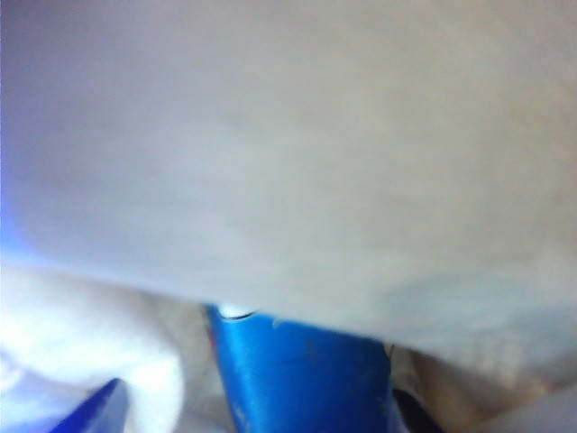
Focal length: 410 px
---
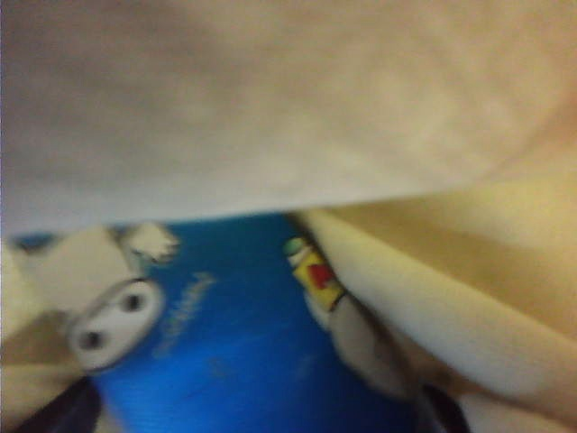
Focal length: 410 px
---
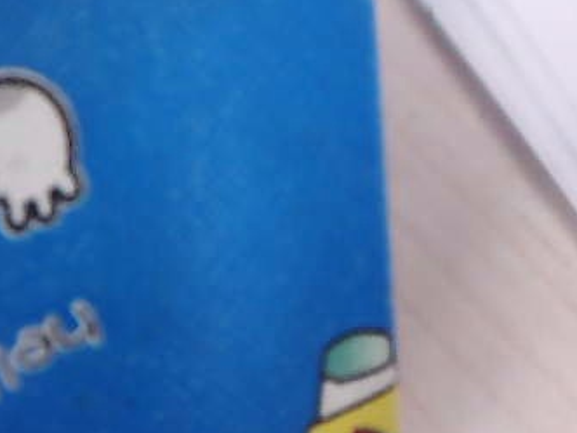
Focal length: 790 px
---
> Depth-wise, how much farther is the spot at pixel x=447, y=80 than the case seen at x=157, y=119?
~45 mm
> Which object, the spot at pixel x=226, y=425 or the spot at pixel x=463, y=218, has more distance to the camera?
The spot at pixel x=463, y=218
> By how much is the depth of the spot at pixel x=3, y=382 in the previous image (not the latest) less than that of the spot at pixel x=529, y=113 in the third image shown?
33 mm
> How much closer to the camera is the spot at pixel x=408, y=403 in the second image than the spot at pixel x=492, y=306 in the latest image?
28 mm
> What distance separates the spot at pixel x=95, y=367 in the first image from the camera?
~96 mm
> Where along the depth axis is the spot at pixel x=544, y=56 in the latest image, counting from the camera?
~123 mm
